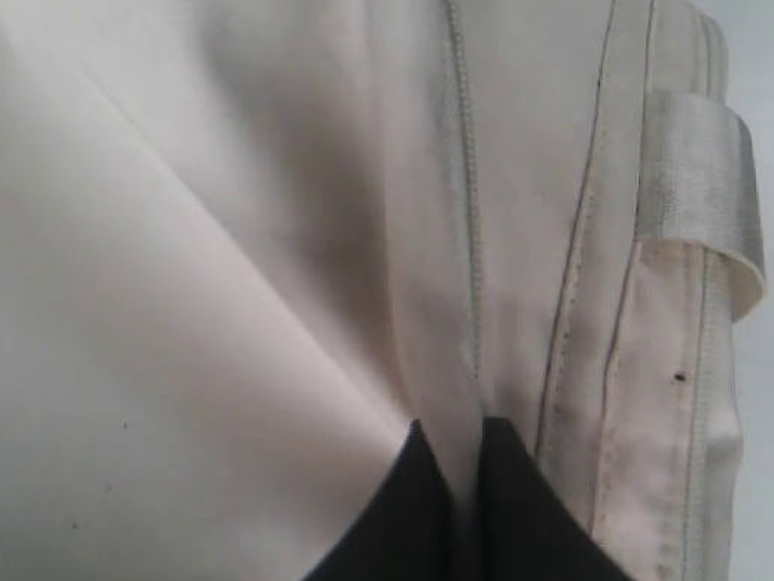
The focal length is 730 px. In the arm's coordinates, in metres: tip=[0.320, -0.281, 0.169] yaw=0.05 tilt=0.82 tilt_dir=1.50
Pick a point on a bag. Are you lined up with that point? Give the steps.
Bag: at (207, 355)
Going straight down, the gripper lands at: (397, 564)
Gap right in the picture: about -0.065 m
Gap up in the picture: about 0.055 m
Picture right, in the arm's axes = (cos(yaw), sin(yaw)) = (cos(0.05), sin(0.05)) = (0.999, 0.050)
Picture up, in the arm's axes = (-sin(yaw), cos(yaw)) = (-0.050, 0.999)
Move = gap right * picture right + gap up * picture up = -0.065 * (0.999, 0.050) + 0.055 * (-0.050, 0.999) = (-0.068, 0.052) m
Goal = tip + move = (0.320, -0.281) + (-0.068, 0.052) = (0.252, -0.229) m
Length of the move = sqrt((-0.068)^2 + 0.052^2) = 0.086 m
Lined up (within 0.02 m)? 0.086 >= 0.02, so no
